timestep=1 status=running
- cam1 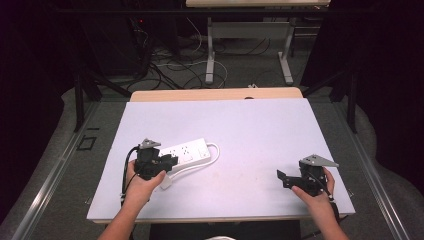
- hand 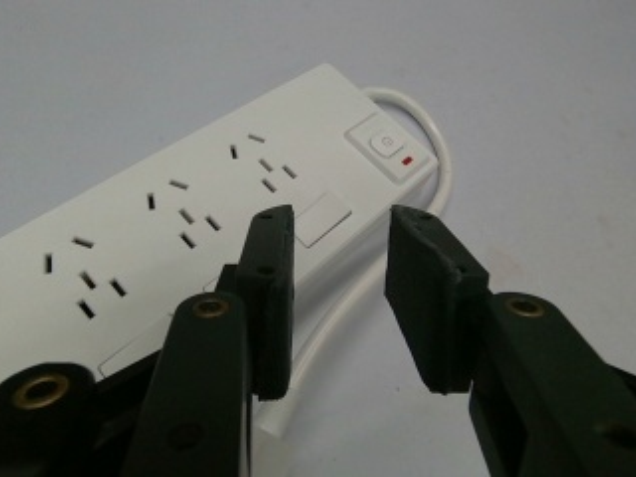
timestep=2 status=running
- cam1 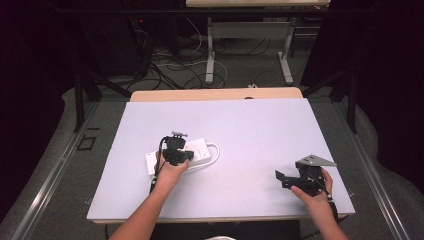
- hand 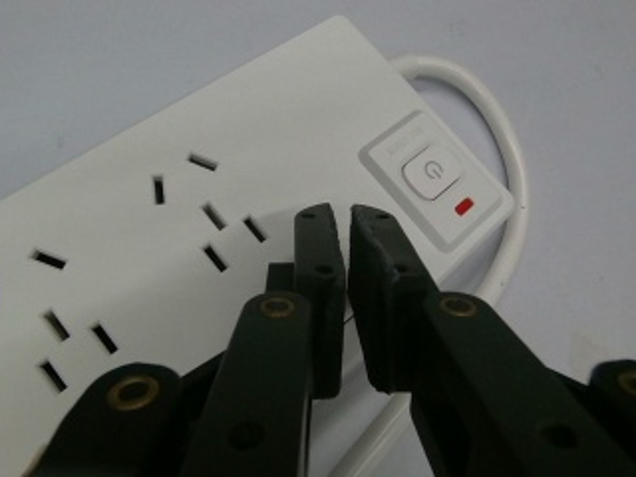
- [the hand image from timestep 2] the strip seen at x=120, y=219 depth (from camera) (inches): 4
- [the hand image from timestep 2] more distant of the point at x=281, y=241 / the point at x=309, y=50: point at x=309, y=50
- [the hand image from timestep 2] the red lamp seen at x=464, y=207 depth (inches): 5
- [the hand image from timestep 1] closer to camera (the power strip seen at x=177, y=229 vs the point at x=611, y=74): power strip seen at x=177, y=229
